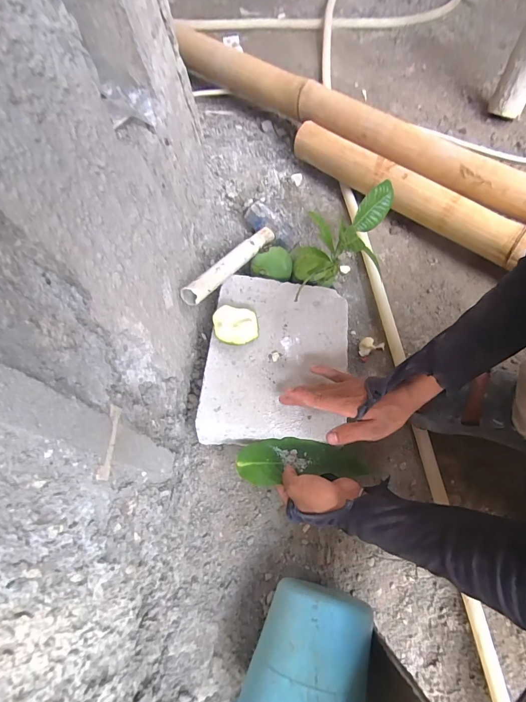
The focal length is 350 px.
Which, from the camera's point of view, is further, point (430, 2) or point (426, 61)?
point (430, 2)

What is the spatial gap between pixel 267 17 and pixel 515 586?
139.7 centimetres

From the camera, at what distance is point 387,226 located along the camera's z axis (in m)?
0.690

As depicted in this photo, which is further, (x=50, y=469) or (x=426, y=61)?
(x=426, y=61)

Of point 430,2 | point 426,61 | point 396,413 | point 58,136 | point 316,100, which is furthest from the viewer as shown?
point 430,2

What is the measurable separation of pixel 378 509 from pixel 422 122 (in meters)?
0.909

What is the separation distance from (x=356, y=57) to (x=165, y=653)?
51.03 inches

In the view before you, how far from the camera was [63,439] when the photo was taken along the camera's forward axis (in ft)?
0.909

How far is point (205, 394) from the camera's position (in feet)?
1.581

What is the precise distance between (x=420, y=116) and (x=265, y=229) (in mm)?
548

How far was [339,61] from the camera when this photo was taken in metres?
0.943

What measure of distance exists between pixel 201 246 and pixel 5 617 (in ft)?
1.758

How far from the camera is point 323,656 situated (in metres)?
0.320

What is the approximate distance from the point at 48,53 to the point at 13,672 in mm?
422

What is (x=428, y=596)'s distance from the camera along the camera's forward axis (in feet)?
1.406

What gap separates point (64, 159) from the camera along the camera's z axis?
0.307 metres

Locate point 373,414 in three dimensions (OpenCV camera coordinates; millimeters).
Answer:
(134, 76, 383)

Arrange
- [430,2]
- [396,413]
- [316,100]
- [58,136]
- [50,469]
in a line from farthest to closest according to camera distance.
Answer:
1. [430,2]
2. [316,100]
3. [396,413]
4. [58,136]
5. [50,469]

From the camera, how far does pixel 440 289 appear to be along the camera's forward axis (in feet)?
2.020

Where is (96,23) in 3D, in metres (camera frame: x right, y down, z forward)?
(-0.170, -0.355, 0.455)

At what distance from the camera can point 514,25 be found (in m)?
0.999

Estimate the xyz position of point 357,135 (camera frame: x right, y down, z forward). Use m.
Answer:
(0.200, -0.412, 0.698)

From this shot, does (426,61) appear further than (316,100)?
Yes
